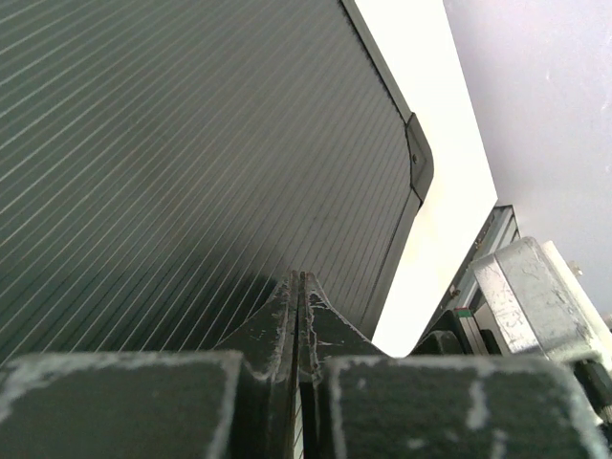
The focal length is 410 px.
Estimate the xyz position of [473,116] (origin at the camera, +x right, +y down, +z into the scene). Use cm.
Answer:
(26.1, -17.7, 64.0)

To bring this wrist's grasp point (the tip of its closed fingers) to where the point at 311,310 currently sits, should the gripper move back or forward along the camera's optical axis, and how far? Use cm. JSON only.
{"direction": "back", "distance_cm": 4.7}

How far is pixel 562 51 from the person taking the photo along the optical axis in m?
0.603

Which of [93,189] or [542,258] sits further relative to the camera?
[93,189]

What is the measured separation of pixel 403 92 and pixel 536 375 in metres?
0.464

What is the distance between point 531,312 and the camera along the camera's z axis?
0.407ft

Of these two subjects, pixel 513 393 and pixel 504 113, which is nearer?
pixel 513 393

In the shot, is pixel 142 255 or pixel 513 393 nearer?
pixel 513 393

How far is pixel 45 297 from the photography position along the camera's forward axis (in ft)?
0.479

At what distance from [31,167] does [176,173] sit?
0.197 ft

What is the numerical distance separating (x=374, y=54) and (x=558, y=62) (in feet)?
1.293

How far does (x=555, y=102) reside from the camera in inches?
25.09

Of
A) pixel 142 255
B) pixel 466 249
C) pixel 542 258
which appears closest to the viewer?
pixel 542 258

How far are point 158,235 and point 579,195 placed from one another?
2.364ft

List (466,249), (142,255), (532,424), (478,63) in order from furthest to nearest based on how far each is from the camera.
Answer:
1. (478,63)
2. (466,249)
3. (142,255)
4. (532,424)

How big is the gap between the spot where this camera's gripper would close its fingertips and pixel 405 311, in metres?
0.277

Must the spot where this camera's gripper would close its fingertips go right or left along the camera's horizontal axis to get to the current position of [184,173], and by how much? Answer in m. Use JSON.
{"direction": "left", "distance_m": 0.055}

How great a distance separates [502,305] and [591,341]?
0.025 metres

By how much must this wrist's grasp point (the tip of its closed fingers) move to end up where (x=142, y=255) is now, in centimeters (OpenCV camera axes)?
(-6.9, -0.7, 3.0)

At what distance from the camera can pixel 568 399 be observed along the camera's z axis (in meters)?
0.032

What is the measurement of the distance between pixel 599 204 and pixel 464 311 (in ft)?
2.104

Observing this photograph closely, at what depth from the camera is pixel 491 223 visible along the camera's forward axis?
0.655 metres

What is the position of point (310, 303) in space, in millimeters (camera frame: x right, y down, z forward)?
(1, 19, 107)

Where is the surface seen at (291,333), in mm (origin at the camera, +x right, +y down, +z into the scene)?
(-3, 23, 89)

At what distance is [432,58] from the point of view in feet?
1.777

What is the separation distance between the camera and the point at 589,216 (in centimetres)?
68.7

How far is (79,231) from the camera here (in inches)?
6.24
